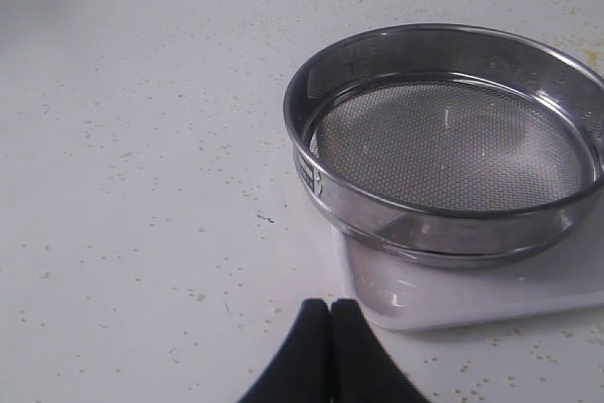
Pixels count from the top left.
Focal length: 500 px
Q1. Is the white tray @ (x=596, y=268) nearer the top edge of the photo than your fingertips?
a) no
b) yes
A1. b

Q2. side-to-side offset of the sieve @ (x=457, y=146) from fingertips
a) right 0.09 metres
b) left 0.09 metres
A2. a

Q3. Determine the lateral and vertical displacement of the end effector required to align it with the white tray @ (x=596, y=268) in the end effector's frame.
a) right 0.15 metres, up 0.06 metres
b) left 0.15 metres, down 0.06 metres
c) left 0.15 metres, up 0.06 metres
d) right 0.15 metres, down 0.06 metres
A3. d

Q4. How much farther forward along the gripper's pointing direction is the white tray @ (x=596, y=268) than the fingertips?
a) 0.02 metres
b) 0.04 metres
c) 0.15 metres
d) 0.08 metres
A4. c

